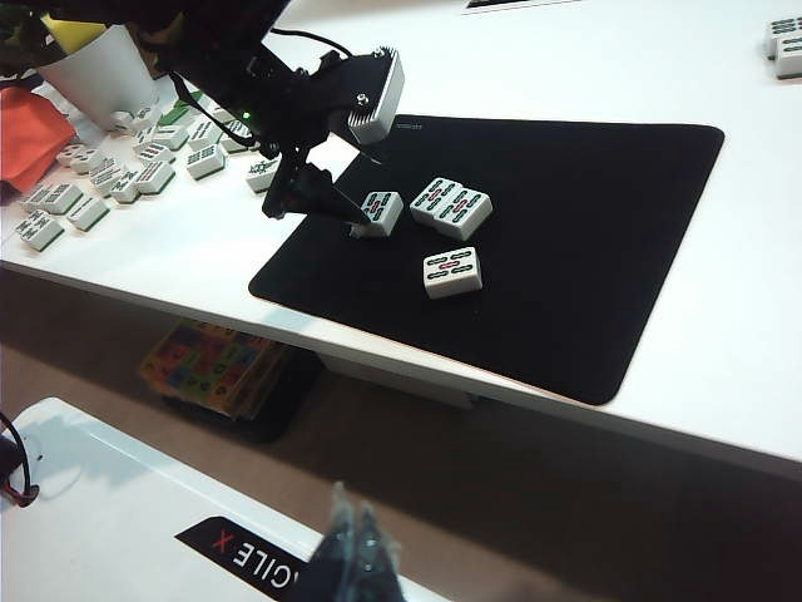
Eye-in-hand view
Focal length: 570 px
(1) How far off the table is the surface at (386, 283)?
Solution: 0.000 metres.
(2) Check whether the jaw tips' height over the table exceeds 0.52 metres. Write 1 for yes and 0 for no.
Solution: 0.
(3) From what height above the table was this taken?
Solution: 0.344 metres.
